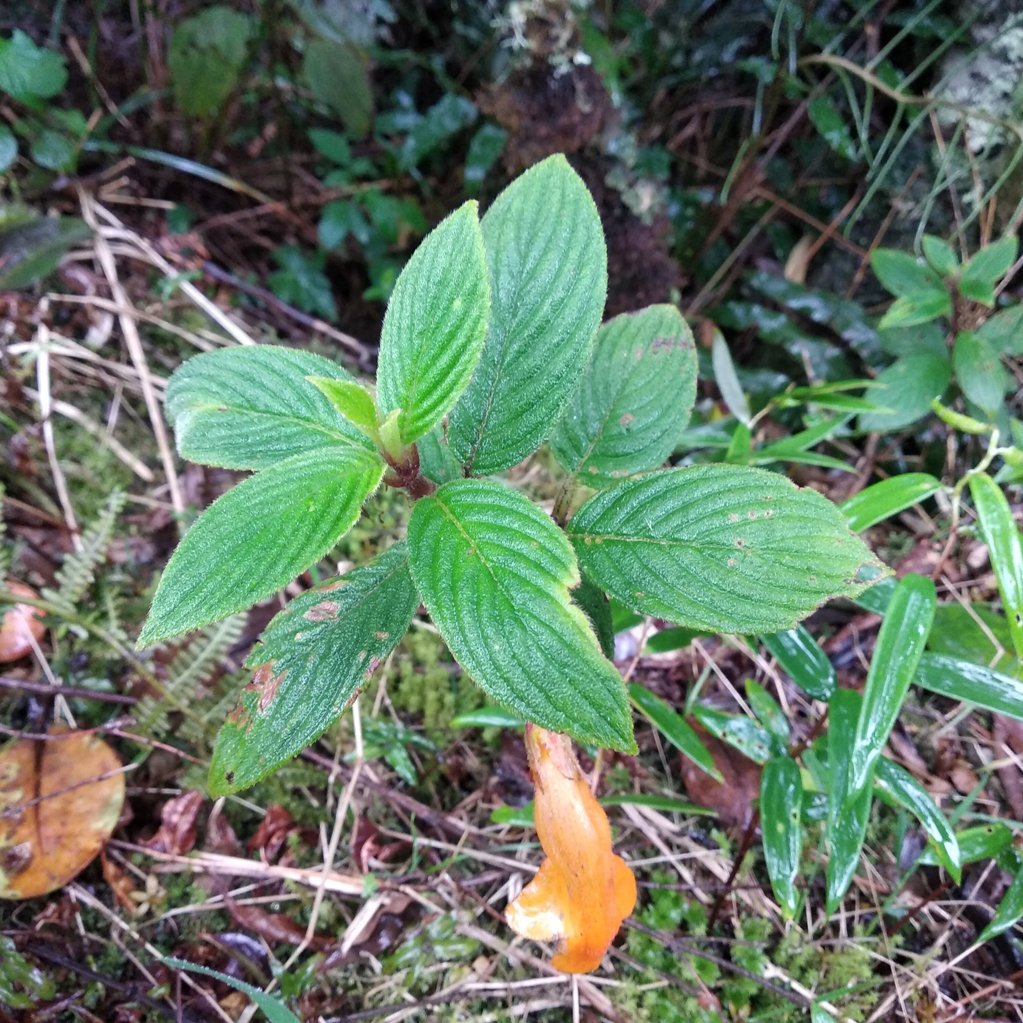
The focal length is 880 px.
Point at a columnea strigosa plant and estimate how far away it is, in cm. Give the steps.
Position in the image: (477, 530)
Opposite edges: (182, 450), (876, 567)
Size in pixels = sqrt((876 - 182)^2 + (567 - 450)^2) = 704 px
Physical size ≈ 17.2 cm
Distance = focal length * physical size / size in pixels = 880 * 17.2 / 704 = 21.5 cm
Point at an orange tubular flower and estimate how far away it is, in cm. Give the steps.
Position in the image: (571, 862)
Opposite edges: (552, 732), (583, 971)
Size in pixels = sqrt((583 - 552)^2 + (971 - 732)^2) = 241 px
Physical size ≈ 6.3 cm
Distance = focal length * physical size / size in pixels = 880 * 6.3 / 241 = 23.0 cm
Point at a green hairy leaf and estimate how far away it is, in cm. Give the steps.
Position in the image: (718, 548)
Opposite edges: (568, 530), (878, 564)
Size in pixels = sqrt((878 - 568)^2 + (564 - 530)^2) = 312 px
Physical size ≈ 7.4 cm
Distance = focal length * physical size / size in pixels = 880 * 7.4 / 312 = 20.9 cm
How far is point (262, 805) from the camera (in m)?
0.317
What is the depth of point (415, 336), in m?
0.214
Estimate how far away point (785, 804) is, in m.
0.269
